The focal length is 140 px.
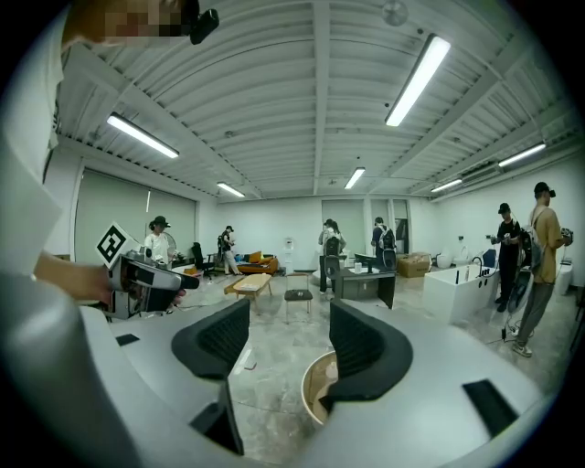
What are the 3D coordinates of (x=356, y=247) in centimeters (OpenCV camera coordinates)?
(252.8, 56.5, 484.9)

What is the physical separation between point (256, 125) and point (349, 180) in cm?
243.5

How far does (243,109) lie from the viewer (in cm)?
139.9

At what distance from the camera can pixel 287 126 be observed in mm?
1804

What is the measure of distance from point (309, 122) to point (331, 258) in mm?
2423

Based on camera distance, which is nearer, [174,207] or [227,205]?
[174,207]

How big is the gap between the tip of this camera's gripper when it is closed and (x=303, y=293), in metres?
2.034

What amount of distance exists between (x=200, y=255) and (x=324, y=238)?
3919 millimetres

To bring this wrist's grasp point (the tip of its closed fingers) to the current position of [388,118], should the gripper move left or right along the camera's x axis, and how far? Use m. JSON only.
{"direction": "right", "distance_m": 1.192}

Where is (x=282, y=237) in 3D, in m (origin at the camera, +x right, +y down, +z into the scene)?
(-0.247, 0.181, 4.998)

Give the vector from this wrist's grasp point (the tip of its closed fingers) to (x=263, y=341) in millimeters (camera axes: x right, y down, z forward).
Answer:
(-313, 1296, 1317)

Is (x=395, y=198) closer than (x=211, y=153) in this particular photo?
No

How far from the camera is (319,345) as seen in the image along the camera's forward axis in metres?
1.332

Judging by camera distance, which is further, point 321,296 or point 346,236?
point 346,236

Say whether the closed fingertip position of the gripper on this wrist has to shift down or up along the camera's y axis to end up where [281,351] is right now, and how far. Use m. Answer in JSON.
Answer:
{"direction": "down", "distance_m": 1.280}

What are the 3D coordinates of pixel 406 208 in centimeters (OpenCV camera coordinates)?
(488.9, -98.2, 471.6)

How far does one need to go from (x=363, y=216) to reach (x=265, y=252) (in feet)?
13.047

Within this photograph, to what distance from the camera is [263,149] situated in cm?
239.3

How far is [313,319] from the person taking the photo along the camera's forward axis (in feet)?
6.282

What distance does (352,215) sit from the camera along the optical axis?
494.2 cm

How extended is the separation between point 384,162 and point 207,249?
20.008 ft

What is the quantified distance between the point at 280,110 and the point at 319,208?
3.760 metres

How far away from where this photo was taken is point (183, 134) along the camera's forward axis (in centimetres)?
147.5

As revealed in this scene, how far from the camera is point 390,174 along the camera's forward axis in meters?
2.938

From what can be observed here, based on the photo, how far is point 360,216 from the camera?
491.0 cm

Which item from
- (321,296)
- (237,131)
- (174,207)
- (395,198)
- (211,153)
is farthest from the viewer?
(395,198)

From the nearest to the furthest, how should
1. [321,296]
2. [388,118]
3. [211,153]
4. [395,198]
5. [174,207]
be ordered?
[388,118]
[211,153]
[321,296]
[174,207]
[395,198]
